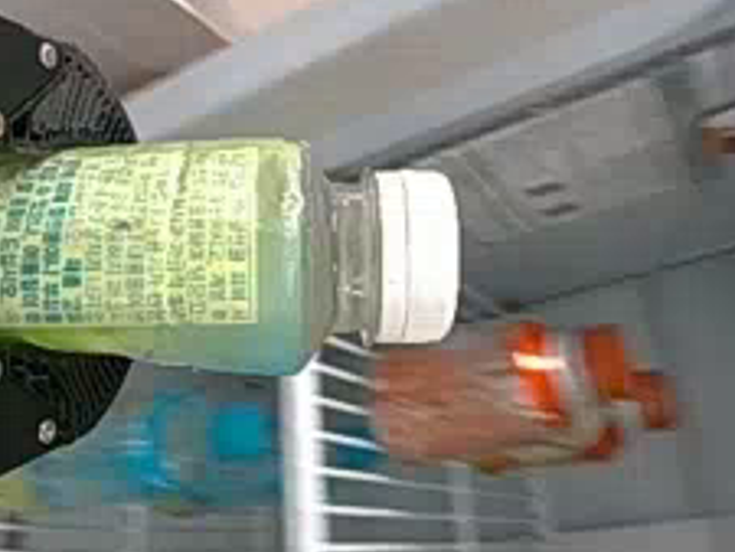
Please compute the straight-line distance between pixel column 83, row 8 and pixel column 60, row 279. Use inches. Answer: It's about 46.6 in.
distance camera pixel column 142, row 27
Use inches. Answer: Looks like 48.0 in.
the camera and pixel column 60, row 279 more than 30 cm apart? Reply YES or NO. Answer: NO
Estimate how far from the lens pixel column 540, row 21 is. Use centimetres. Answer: The camera is 30.5 cm from pixel column 540, row 21.
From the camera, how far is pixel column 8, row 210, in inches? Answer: 5.9 in, roughly.
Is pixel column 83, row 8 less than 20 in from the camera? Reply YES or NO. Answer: NO
